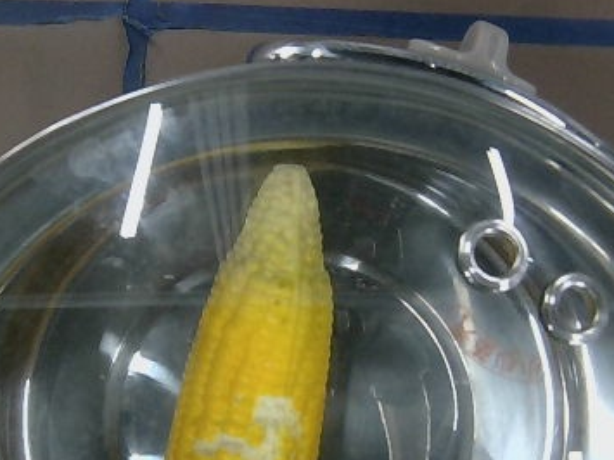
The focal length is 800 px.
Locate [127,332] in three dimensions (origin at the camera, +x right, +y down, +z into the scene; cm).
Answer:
(-6.3, 3.6, 27.6)

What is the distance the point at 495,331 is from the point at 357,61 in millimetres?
125

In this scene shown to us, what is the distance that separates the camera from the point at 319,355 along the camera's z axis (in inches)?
9.68

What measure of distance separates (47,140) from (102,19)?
14.3 centimetres

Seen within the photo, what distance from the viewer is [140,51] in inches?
12.39

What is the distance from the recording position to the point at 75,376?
0.868ft

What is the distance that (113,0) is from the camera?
312 millimetres

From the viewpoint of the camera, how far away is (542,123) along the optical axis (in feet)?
0.634

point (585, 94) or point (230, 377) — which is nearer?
point (230, 377)

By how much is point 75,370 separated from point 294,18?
157mm

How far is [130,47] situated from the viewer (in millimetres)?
314

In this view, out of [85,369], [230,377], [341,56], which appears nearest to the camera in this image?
[341,56]

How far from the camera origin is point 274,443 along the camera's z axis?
237 millimetres

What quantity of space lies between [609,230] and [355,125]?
68 mm

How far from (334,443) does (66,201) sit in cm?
15.0

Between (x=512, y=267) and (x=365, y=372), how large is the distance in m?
0.072

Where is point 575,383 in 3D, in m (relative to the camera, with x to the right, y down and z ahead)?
(0.086, 0.049, 0.263)

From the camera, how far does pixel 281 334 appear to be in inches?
9.33

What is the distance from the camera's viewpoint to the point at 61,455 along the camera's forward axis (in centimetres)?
26.2

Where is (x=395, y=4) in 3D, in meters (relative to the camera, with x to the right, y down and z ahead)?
(0.033, -0.086, 0.319)

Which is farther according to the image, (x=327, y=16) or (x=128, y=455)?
(x=327, y=16)

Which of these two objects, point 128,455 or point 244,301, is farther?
point 128,455

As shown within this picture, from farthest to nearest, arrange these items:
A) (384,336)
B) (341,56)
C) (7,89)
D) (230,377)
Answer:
(7,89), (384,336), (230,377), (341,56)
